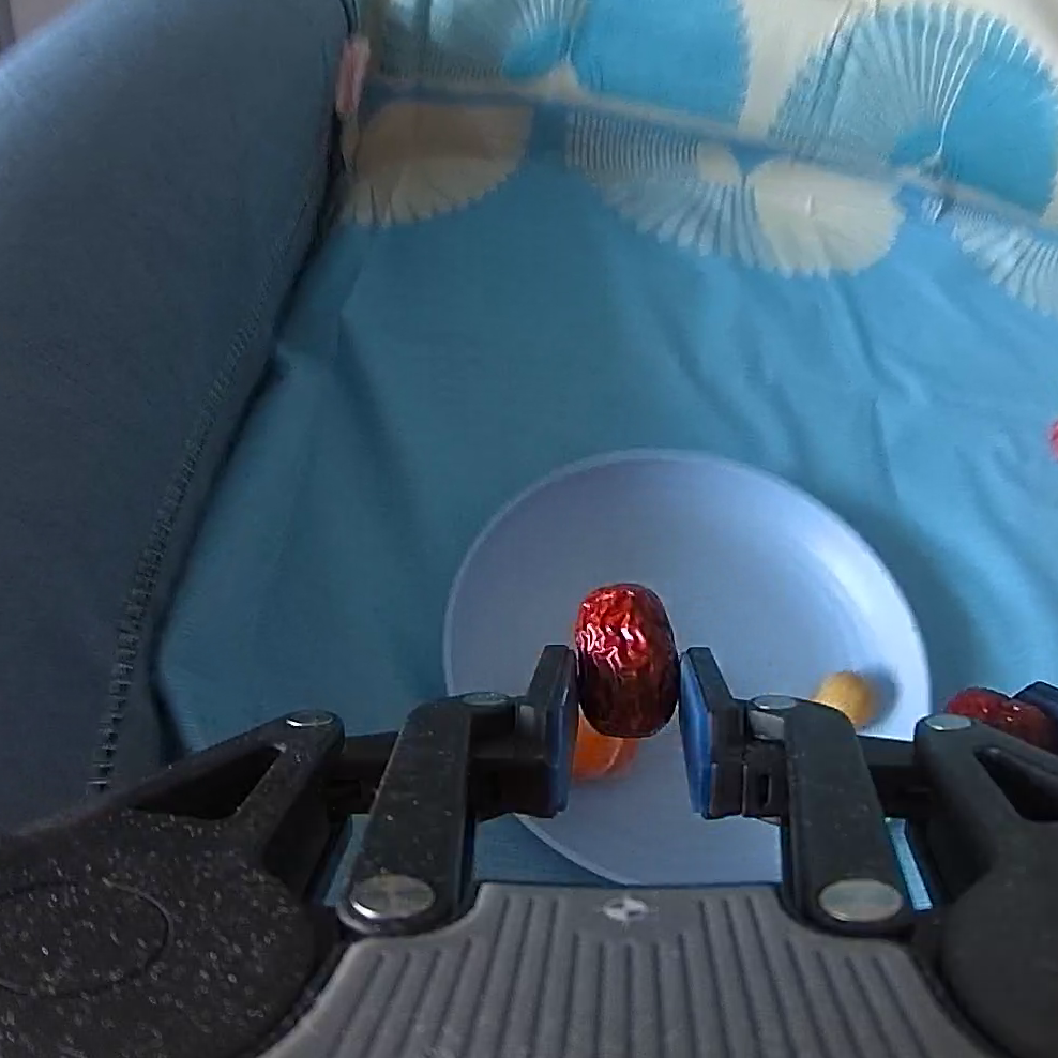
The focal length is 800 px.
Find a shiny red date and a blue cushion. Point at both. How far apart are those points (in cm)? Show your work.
Shiny red date: pixel (625, 659), depth ≈ 13.8 cm
Blue cushion: pixel (66, 295), depth ≈ 22.4 cm
Gap across the image ≈ 22.0 cm
Depth gap = 22.4 − 13.8 = 8.6 cm
Total distance = √(gap across the image² + depth gap²) = √(22.0² + 8.6²) = 23.6 cm
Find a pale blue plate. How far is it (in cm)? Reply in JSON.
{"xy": [538, 530], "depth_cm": 33.6}
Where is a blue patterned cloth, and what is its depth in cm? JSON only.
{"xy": [870, 359], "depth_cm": 48.7}
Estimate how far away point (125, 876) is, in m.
0.054
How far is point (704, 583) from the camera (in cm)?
35.2
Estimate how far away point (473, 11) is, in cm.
49.0
